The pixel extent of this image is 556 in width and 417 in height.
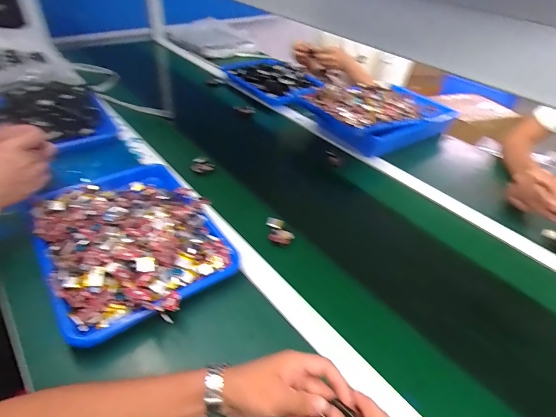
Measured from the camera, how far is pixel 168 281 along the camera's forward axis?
47.9 centimetres

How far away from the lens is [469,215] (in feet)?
2.390

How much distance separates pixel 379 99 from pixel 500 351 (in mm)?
611

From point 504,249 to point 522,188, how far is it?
128 mm

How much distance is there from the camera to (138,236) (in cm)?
50.1

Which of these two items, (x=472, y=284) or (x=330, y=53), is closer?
(x=472, y=284)

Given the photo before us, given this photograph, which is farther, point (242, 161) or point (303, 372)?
point (242, 161)

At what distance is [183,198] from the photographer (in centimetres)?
60.5

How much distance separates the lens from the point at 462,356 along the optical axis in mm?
737

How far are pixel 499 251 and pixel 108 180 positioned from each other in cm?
79.6

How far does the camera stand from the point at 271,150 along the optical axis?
0.980 meters

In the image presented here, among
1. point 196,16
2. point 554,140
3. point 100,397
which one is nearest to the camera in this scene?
point 100,397

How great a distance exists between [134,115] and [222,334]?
2.336 feet

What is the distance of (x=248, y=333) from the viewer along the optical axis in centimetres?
50.4

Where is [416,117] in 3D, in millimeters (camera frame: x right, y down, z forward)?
(343, -225, 841)

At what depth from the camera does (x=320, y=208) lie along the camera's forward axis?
1.083 metres

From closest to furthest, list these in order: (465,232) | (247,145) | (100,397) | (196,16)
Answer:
(100,397), (465,232), (247,145), (196,16)

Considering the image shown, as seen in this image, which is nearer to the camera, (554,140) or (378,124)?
(378,124)

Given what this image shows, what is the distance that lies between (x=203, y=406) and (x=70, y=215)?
376 mm

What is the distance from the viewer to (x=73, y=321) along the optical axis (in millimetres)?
433

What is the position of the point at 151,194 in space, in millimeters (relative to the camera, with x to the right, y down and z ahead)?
(-232, -25, 623)

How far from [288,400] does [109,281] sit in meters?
0.301

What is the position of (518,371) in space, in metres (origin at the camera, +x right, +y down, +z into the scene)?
(0.482, 0.327, 0.681)
